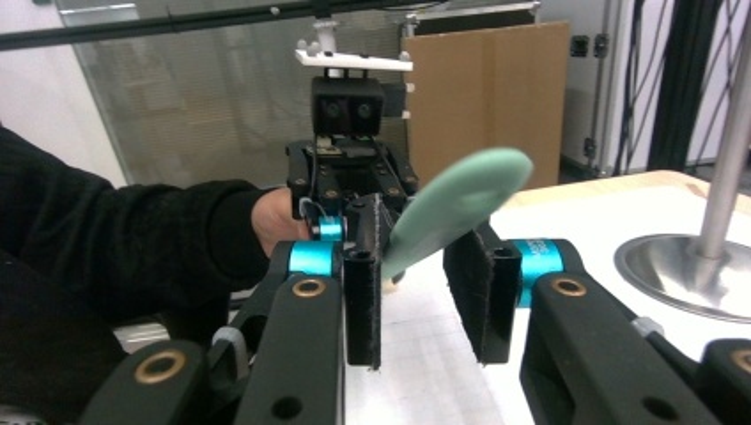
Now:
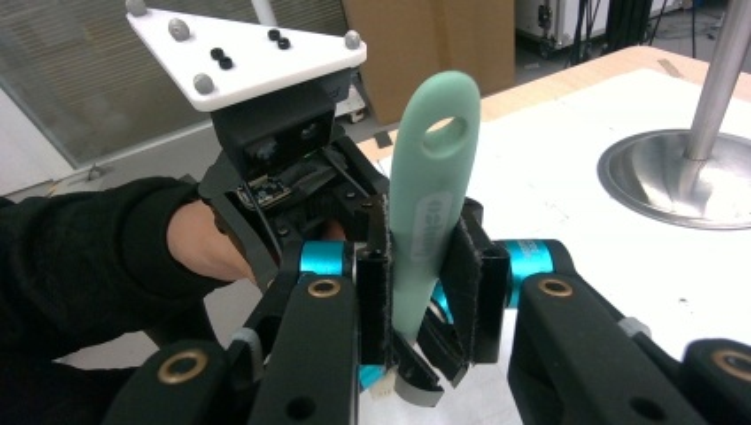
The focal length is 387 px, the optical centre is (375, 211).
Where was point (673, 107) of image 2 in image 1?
[694, 219]
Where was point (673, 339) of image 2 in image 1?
hidden
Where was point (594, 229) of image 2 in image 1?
hidden
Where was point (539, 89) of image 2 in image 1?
[570, 191]
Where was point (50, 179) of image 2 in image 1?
hidden
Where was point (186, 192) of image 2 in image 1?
[252, 198]
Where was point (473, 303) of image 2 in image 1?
on the gripper
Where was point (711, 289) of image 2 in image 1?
hidden
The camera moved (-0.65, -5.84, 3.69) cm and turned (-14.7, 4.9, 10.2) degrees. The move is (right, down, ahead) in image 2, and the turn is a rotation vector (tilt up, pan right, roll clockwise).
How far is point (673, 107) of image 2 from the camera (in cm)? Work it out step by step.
Same point in image 1: (694, 219)
Lens distortion: small
With the camera's turn undone = (694, 219) rotated by (14.7, -4.9, -10.2) degrees = (643, 68)
Disparity in y = 68 − 107 = -39 px
Pixels from centre = 68 − 211 = -143 px
Depth = (focal length × move down − pixels from centre × move ahead) ÷ disparity = (387 × (-5.84) − (-143) × 3.69) ÷ (-39) = (-2260.08 − (-527.67)) ÷ (-39) = -1732.41 ÷ (-39) = 44.4 cm
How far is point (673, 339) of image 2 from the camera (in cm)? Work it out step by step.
Same point in image 1: hidden, so can't triangulate
Depth ≈ 24.5 cm
